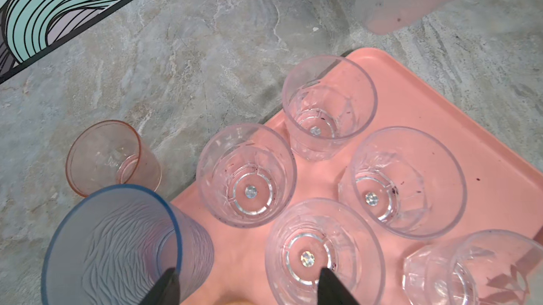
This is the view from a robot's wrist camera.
### For alignment with the salmon-pink tray at (504,170), is a left correction of the hand required? (yes/no)
no

### How far ahead along the tool axis is the salmon-pink tray at (504,170) from the TCP? [centimetres]
Something like 16.8 centimetres.

